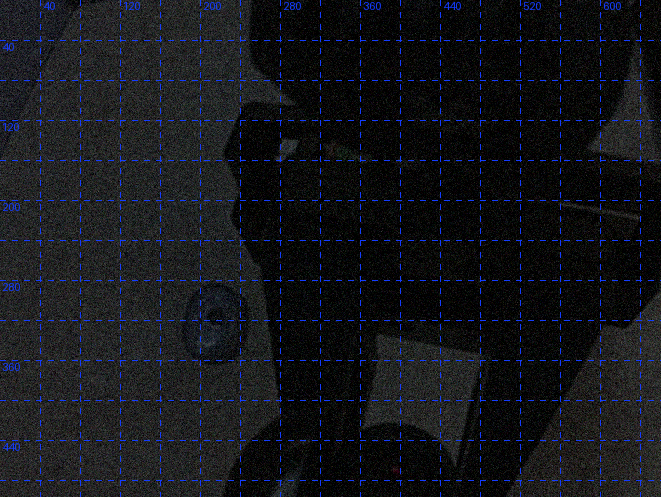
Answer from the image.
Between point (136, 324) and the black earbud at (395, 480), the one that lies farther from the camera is point (136, 324).
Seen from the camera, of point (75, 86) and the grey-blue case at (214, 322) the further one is point (75, 86).
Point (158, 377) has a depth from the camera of 49.1 cm.
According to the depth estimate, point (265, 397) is 46.6 cm from the camera.
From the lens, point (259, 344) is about 48.8 cm away.
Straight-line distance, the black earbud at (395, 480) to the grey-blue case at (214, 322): 39.1 cm.
